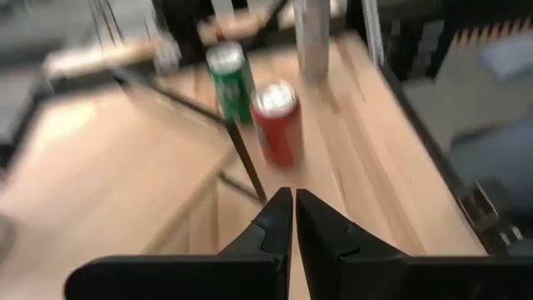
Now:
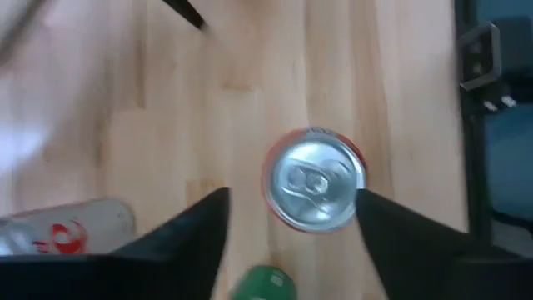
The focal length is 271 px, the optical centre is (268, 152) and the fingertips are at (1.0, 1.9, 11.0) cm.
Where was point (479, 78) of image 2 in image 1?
[485, 218]
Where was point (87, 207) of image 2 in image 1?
out of view
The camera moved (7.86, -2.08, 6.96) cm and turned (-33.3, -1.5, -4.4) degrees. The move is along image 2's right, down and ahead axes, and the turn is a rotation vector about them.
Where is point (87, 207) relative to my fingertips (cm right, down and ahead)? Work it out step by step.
Match in image 1: out of view, so can't triangulate
Depth by eye ≈ 25.3 cm
Right of the camera ≈ -17.2 cm
Down from the camera ≈ 5.2 cm
From the fingertips = (right, down, depth) − fingertips = (-17.2, 5.2, 25.3) − (1.0, 1.9, 11.0) = (-18.2, 3.3, 14.3) cm
Would closing now pinch that exact spot? no
